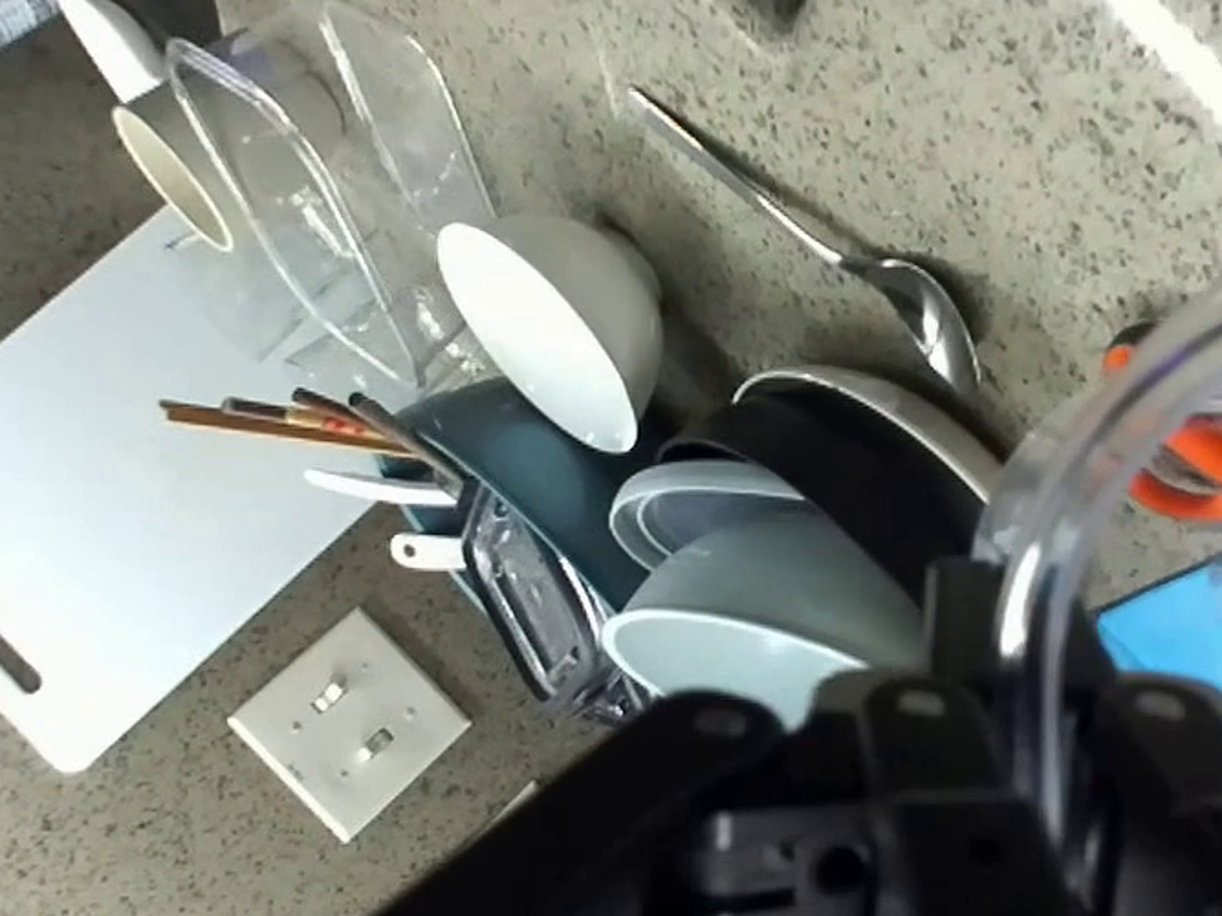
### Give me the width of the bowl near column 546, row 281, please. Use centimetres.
9.8 cm

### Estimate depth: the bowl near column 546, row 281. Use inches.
21.7 in

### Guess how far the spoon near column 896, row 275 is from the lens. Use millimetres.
461 mm

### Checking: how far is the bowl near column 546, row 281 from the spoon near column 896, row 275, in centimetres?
16.3 cm

